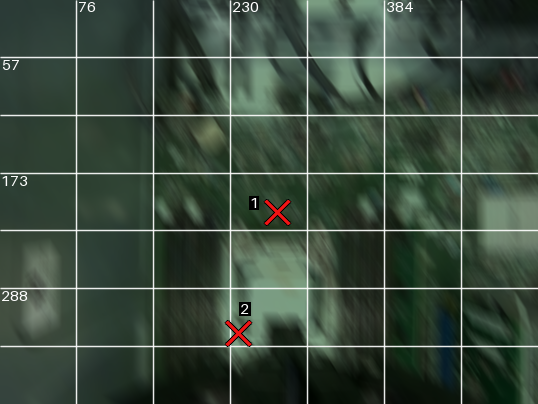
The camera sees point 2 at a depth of 228 mm.
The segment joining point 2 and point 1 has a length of 87 mm.
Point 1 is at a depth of 236 mm.
